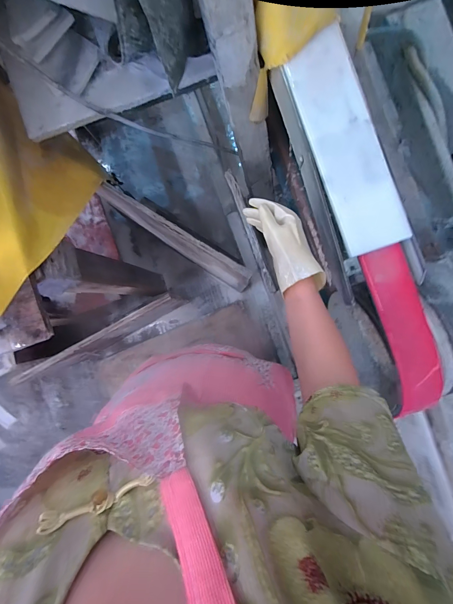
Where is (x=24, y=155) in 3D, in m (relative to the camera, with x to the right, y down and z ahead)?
(-0.436, -0.315, 0.592)

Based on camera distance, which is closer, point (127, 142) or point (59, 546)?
point (59, 546)

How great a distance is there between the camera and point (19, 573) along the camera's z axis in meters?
0.16

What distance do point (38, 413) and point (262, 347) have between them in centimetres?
106.0

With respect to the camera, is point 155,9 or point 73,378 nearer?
point 155,9

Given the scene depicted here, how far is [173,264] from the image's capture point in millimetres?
1285

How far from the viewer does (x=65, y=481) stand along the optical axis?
0.21m

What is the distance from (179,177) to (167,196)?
0.10 meters

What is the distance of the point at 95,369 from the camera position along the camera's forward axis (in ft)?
4.08

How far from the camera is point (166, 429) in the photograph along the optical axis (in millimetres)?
216

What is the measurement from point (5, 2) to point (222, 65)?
423mm

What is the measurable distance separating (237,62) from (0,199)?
449 mm

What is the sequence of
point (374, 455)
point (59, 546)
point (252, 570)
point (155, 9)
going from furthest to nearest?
point (155, 9)
point (374, 455)
point (59, 546)
point (252, 570)

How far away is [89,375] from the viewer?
1237 millimetres

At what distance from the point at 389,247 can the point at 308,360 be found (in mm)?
241

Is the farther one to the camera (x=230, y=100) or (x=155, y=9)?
(x=230, y=100)

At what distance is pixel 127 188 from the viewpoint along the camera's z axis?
1.25 meters

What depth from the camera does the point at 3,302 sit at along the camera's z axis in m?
0.46

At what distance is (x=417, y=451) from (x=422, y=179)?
1.01 metres

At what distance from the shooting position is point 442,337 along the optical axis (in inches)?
18.19

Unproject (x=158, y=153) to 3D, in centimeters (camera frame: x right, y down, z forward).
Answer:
(-31.4, -68.4, 126.8)

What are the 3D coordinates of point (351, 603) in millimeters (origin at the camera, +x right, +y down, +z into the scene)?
(61, 148, 134)

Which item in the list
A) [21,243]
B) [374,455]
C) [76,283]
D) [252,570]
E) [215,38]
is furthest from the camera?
[76,283]
